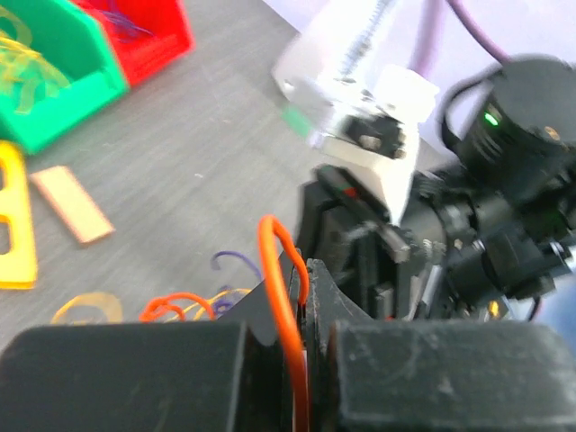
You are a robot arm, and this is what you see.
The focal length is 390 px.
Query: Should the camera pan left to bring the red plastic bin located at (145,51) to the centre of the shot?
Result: yes
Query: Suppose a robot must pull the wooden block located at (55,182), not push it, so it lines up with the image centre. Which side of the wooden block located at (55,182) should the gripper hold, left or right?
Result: right
